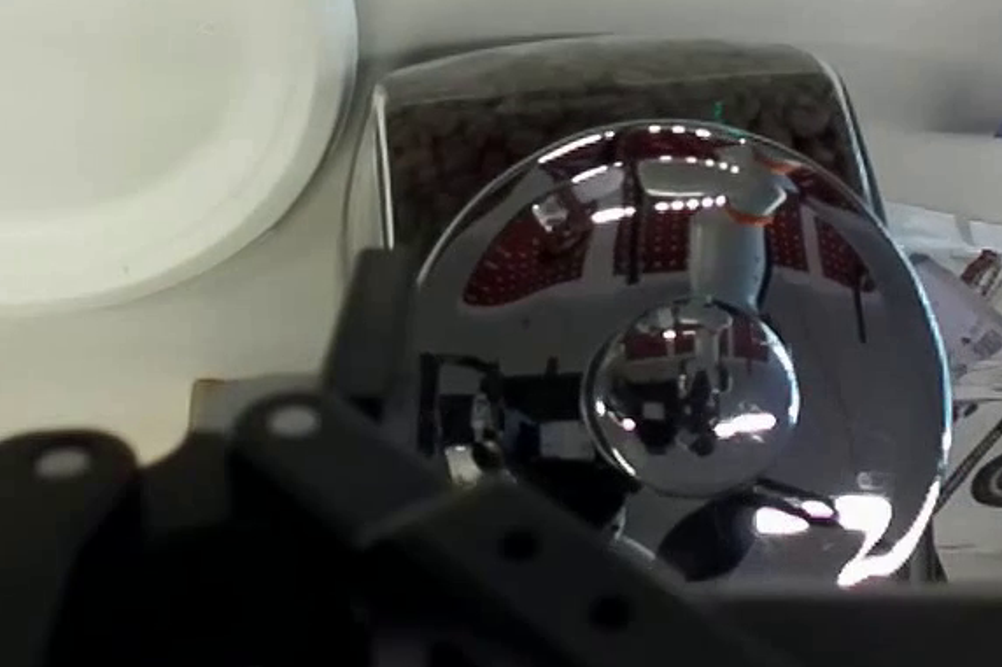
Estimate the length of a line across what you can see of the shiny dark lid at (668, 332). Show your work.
Actual size ≈ 12.6 cm
Endpoints: (442, 236), (945, 451)
Size in the image = √((945 - 442)² + (451 - 236)²) = 547 px
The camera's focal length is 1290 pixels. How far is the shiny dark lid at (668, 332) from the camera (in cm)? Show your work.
Distance = focal length · actual size / size in the image = 1290 · 12.6 / 547 = 29.7 cm
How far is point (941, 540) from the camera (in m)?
0.626
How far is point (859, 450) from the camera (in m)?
0.292
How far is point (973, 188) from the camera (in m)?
0.480
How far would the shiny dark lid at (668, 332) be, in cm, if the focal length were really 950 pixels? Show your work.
Distance = focal length · actual size / size in the image = 950 · 12.6 / 547 = 21.9 cm
